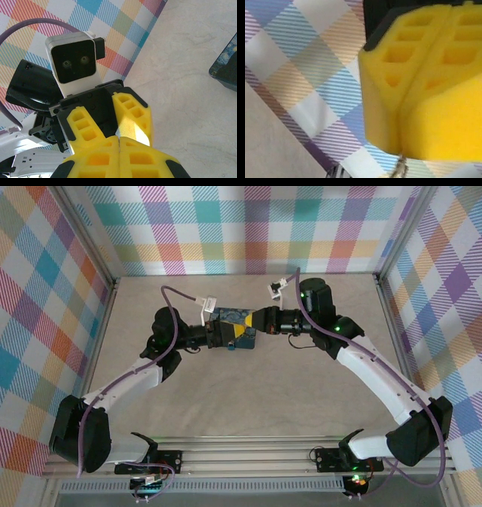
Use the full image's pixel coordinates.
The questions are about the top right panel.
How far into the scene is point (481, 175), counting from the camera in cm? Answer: 78.7 centimeters.
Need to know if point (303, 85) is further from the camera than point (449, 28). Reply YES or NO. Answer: YES.
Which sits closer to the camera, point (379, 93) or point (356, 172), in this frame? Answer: Point (379, 93).
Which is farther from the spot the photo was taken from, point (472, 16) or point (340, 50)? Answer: Point (340, 50).
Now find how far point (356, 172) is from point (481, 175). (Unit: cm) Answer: 28.8 centimeters.
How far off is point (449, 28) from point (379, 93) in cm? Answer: 3.8 centimeters.
